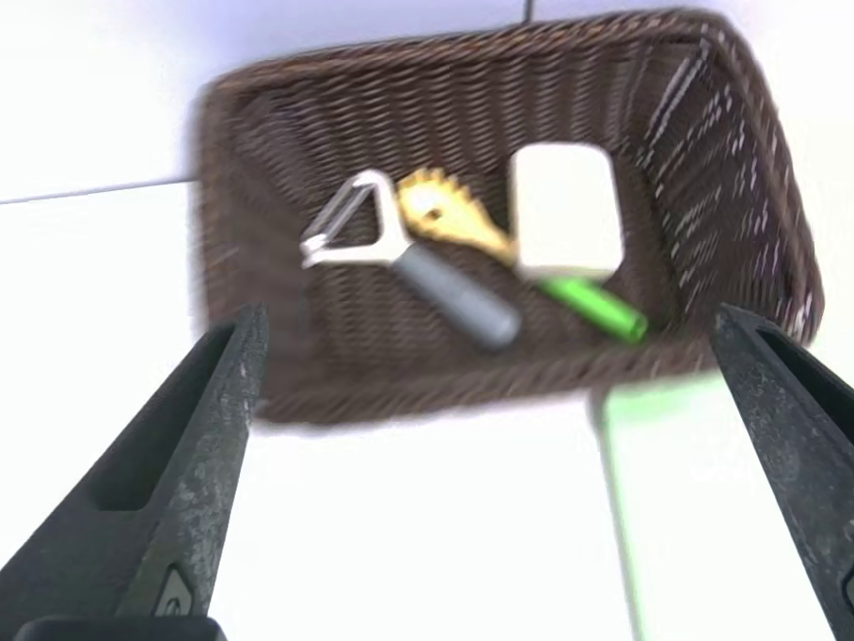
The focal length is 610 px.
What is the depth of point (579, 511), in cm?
36.3
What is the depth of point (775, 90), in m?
0.415
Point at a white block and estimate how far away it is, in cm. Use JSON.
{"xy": [564, 210], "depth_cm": 36.5}
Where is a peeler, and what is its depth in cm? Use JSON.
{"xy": [403, 258], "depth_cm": 38.6}
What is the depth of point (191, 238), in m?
0.433
